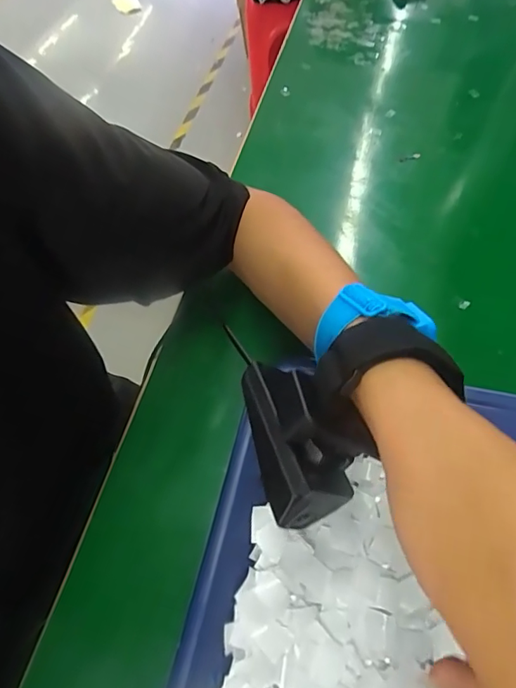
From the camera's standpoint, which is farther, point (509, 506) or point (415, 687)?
point (415, 687)

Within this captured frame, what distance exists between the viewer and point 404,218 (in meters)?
0.43

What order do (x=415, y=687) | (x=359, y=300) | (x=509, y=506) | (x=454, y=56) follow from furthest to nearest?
(x=454, y=56), (x=415, y=687), (x=359, y=300), (x=509, y=506)

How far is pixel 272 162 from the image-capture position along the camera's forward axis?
53.2cm

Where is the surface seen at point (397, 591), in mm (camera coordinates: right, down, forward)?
(81, 139, 294)

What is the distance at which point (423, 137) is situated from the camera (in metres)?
0.48

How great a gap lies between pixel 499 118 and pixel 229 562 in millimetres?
505

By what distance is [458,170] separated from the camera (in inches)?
18.45

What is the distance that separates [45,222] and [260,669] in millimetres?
258

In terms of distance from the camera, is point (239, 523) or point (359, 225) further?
point (359, 225)

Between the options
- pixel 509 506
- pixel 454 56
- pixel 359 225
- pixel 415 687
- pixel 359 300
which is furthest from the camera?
pixel 454 56

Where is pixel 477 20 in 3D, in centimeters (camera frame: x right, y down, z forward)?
(28.7, -42.3, 57.7)

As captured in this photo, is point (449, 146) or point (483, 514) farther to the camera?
point (449, 146)

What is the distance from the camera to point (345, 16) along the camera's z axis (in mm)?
606

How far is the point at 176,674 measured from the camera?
0.28m

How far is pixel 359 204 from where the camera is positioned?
450 mm

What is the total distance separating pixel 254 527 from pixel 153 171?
0.721 ft

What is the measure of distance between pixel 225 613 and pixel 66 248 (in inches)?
8.57

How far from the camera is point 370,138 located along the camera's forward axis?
0.49 metres

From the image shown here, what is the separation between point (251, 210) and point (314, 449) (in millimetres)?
191

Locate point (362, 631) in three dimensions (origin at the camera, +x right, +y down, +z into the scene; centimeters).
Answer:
(6.0, 15.7, 28.9)

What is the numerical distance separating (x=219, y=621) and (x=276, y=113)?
0.48 m

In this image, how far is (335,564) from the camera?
30.3 cm
